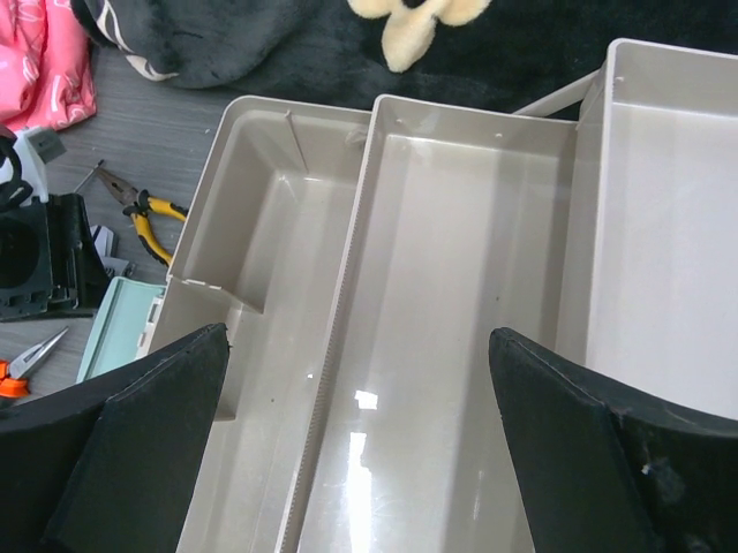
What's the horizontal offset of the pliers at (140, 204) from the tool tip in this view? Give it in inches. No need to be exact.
9 inches left.

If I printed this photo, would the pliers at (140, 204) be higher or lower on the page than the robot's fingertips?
Higher.

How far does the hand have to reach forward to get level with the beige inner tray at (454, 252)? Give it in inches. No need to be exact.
5 inches.

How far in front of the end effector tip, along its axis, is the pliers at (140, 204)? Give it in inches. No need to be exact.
11 inches.

